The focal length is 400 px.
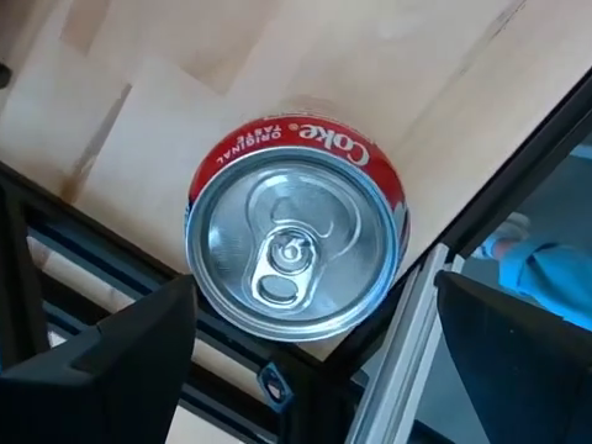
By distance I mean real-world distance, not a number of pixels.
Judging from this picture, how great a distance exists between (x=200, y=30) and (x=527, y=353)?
0.196m

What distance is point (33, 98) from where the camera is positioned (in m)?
0.214

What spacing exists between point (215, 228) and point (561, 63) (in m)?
0.190

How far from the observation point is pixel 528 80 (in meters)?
0.200

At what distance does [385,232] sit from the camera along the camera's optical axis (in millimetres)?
111

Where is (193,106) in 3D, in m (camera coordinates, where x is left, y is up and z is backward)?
(0.055, 0.062, -0.212)

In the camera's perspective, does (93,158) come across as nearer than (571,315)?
Yes

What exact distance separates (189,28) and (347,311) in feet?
0.537

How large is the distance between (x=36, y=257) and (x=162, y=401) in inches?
8.39

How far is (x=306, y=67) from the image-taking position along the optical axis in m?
0.202

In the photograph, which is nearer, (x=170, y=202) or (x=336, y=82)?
(x=336, y=82)

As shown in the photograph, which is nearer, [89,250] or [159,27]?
[159,27]

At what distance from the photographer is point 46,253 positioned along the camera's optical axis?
0.793 ft

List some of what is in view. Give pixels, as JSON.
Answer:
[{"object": "Coke can", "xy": [295, 247]}]

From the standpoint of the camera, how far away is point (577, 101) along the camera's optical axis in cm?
20.0

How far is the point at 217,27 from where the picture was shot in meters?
0.198

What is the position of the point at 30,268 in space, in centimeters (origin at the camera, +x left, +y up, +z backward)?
(12.5, -2.2, -18.1)

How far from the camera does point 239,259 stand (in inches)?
4.51
